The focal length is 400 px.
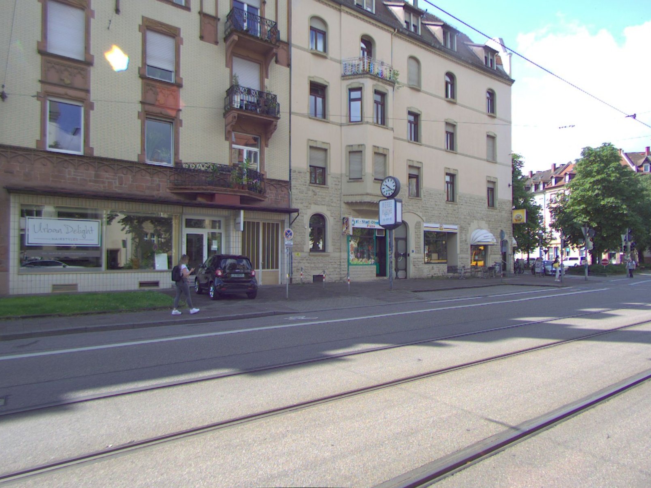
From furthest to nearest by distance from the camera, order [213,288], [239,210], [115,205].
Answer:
1. [239,210]
2. [115,205]
3. [213,288]

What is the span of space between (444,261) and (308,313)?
1892 centimetres

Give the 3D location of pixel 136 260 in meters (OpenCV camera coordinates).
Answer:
(-9.07, 0.78, 18.86)

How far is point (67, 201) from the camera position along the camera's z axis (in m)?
14.5

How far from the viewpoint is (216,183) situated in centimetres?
1814

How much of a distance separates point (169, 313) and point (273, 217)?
10364 millimetres

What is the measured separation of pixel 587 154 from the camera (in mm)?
44245

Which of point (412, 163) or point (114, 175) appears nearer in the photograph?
point (114, 175)

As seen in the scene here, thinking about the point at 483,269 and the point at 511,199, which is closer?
the point at 483,269

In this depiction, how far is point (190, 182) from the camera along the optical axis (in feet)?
57.2

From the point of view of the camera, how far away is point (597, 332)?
811 cm

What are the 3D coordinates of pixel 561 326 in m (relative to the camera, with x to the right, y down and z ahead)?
(4.96, 1.67, 8.66)

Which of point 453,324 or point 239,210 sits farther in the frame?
point 239,210

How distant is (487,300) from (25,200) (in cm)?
1691

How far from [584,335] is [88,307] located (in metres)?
11.4

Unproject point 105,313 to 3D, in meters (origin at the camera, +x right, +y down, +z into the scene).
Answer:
(-5.65, 1.71, 10.02)

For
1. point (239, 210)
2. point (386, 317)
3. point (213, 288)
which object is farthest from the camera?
point (239, 210)

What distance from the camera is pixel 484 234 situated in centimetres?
2940

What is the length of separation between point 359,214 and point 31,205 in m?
15.6

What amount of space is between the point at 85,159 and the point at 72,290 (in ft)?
16.6

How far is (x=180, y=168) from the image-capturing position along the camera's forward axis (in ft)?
56.2

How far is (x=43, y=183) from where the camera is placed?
1418cm

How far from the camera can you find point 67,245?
17.5 m
